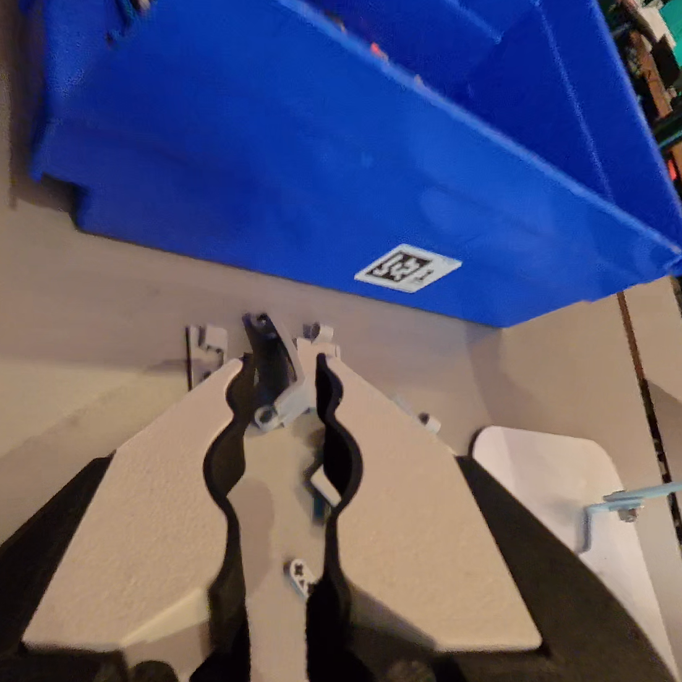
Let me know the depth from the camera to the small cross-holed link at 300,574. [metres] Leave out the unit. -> 0.168
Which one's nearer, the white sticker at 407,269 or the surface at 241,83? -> surface at 241,83
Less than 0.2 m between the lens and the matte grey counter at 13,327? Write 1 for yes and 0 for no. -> 1
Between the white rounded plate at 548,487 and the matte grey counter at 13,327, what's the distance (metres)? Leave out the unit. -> 0.283
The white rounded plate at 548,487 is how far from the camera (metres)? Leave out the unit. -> 0.297
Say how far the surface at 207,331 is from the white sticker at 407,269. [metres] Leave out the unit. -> 0.097
